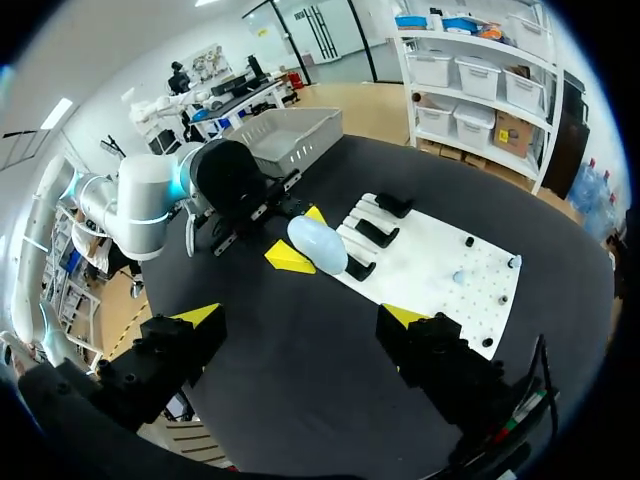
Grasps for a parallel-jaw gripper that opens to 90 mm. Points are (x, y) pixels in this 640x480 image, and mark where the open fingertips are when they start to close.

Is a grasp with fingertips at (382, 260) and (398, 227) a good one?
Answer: Yes

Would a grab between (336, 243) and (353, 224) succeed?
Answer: No

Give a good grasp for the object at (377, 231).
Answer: [[369, 249], [383, 227]]

